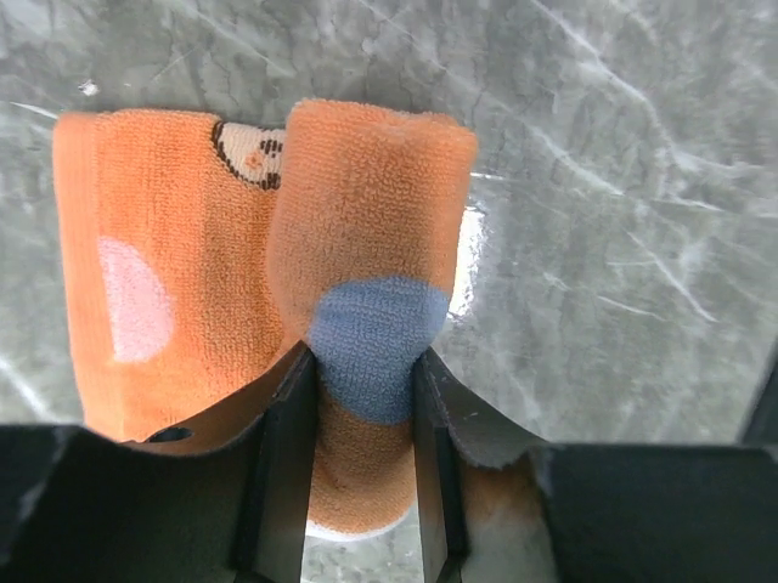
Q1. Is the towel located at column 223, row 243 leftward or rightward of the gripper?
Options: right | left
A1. left

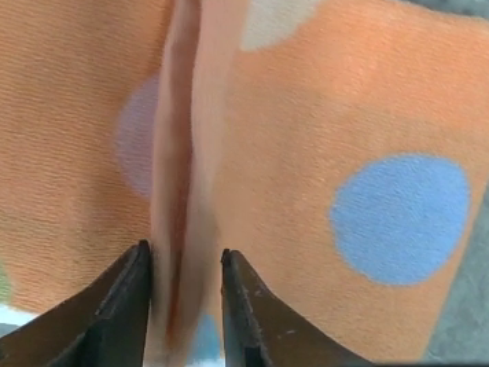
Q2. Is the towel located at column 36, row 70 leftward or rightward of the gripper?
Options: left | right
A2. left

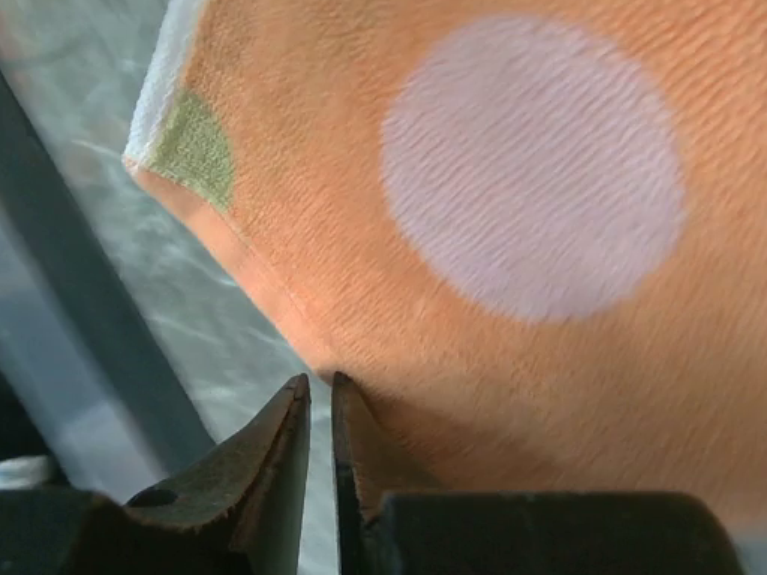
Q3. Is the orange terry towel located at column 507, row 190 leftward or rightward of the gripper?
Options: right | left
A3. right

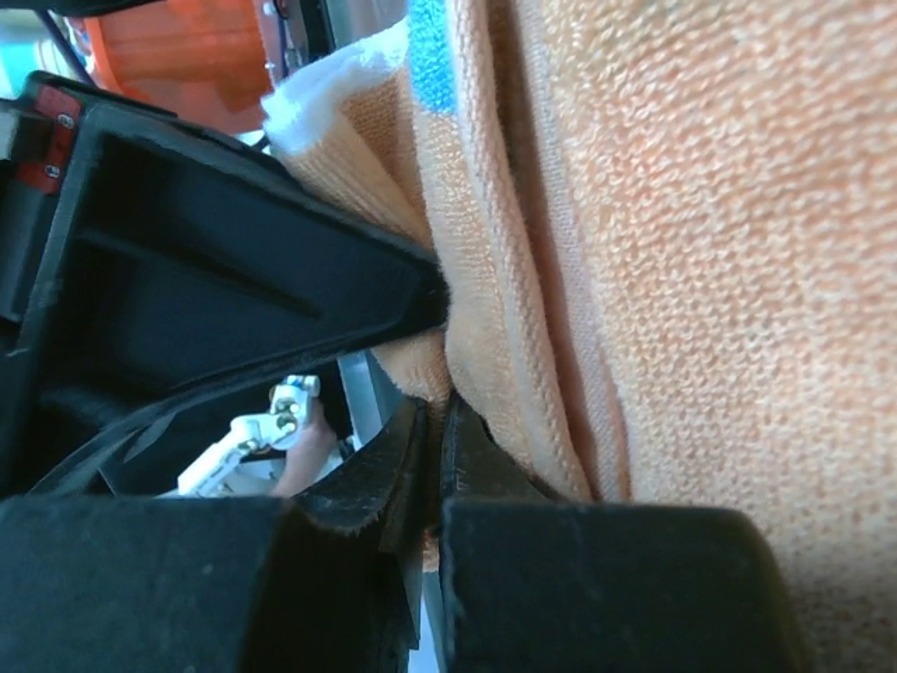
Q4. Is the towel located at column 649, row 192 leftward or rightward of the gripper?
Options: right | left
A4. right

